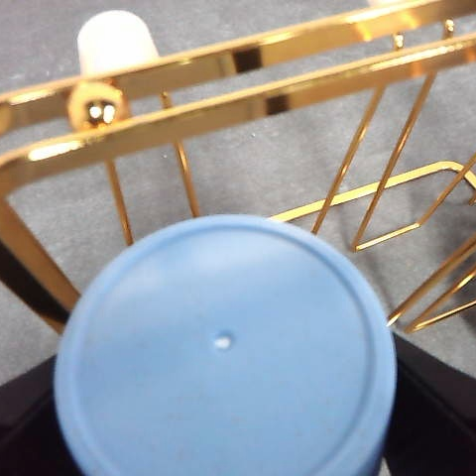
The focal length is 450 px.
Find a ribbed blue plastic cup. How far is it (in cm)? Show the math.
Position in the image: (227, 349)
Opposite edges: (60, 346), (392, 346)
Size in pixels = 392 - 60 = 332 px
Real size ≈ 6.1 cm
Depth = focal length · real size / size in pixels = 450 · 6.1 / 332 = 8.3 cm
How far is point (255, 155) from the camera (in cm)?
29.0
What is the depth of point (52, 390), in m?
0.097
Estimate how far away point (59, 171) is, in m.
0.074
